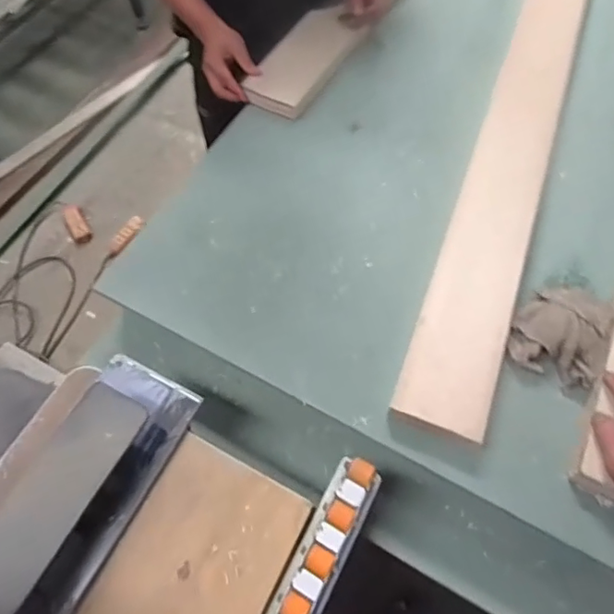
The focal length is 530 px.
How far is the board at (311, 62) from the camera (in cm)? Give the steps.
Endpoints: (342, 7), (256, 106)
True size ≈ 24.3 cm
Size in pixels = √((342 − 256)² + (106 − 7)²) = 131 px
Depth = focal length × true size ÷ size in pixels = 530 × 24.3 ÷ 131 = 98.3 cm
